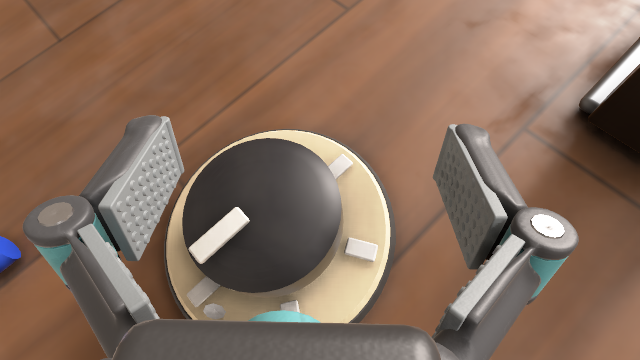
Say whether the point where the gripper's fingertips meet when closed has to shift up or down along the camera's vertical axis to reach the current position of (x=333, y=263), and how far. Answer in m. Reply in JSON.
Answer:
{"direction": "down", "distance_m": 0.050}

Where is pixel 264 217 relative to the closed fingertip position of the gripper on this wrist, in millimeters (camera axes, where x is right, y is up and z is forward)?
(-18, -27, 7)

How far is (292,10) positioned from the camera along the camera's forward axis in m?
0.241

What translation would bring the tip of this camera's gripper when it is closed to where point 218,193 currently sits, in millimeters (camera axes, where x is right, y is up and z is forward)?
(-37, -18, 13)

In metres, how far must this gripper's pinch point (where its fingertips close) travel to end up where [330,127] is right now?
0.070

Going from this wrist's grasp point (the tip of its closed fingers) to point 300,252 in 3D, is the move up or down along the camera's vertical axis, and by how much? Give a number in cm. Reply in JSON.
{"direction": "down", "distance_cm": 3.9}

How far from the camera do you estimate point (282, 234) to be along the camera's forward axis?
0.139 metres

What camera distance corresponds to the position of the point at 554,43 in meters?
0.210

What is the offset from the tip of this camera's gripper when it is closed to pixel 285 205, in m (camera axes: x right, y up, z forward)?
(-0.009, -0.022, 0.008)

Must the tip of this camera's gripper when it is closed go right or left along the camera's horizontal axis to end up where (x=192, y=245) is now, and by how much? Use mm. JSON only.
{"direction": "left", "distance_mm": 44}

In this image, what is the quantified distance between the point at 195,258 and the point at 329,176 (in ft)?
0.198

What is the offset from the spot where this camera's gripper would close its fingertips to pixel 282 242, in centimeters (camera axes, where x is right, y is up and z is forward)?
(-1.0, -3.6, 0.2)

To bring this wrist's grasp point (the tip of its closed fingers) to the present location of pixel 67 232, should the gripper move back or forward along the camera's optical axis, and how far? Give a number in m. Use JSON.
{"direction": "back", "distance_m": 0.048}

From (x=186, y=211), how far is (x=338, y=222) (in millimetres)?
63

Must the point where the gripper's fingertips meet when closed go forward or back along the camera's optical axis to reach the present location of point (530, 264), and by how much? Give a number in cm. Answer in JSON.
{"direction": "back", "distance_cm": 4.5}

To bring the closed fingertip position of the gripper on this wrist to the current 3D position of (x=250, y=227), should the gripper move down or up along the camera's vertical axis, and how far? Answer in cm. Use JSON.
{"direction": "down", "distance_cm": 3.1}

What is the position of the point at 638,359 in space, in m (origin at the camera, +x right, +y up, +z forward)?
(0.127, -0.072, 0.146)

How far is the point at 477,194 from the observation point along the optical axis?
10.5cm

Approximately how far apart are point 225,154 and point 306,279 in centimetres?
6.3

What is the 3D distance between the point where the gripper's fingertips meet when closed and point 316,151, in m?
0.051
